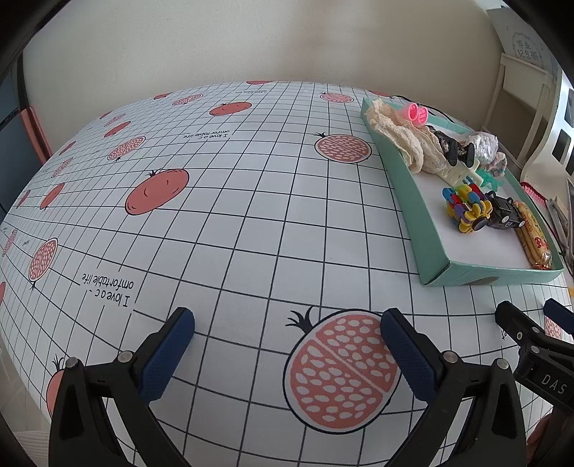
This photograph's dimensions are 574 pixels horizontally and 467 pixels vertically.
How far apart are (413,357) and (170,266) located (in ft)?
0.486

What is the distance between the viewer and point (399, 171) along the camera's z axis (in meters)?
0.165

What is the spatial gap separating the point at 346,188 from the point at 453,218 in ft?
0.347

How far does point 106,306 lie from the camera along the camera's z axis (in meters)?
0.114

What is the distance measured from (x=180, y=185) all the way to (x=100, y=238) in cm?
9.4

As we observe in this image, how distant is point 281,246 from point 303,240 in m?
0.015

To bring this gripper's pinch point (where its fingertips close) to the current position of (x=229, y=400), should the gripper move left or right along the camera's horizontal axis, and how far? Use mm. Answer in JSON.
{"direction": "left", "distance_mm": 28}

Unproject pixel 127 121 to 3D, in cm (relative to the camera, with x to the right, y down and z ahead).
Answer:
(-37.1, -29.5, 35.3)

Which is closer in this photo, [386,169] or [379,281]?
[379,281]

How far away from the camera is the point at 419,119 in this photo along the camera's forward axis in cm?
17.0

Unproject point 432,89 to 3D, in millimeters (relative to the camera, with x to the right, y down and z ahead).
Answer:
(398, -427, 381)

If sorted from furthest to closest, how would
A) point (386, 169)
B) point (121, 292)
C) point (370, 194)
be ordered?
point (386, 169) → point (370, 194) → point (121, 292)

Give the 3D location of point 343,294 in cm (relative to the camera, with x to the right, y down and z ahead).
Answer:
(3.3, 2.7, 12.4)

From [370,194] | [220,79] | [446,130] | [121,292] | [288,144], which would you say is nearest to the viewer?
[121,292]

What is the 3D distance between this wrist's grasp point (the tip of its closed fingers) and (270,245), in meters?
0.040

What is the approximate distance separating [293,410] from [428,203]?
192 millimetres

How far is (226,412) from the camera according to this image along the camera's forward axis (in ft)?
0.278

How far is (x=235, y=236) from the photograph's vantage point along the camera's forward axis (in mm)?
149

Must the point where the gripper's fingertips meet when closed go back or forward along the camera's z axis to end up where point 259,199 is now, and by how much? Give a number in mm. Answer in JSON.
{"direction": "forward", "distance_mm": 39}

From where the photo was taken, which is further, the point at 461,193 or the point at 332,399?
the point at 461,193

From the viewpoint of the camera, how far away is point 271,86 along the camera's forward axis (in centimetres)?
39.8

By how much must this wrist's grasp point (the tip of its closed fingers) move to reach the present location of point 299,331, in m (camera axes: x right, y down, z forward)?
(0.007, 0.010, -0.019)

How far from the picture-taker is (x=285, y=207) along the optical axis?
0.541ft

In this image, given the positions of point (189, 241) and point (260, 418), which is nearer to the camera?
point (260, 418)

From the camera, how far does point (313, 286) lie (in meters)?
0.127

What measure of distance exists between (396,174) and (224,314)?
176 mm

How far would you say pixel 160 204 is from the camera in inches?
6.71
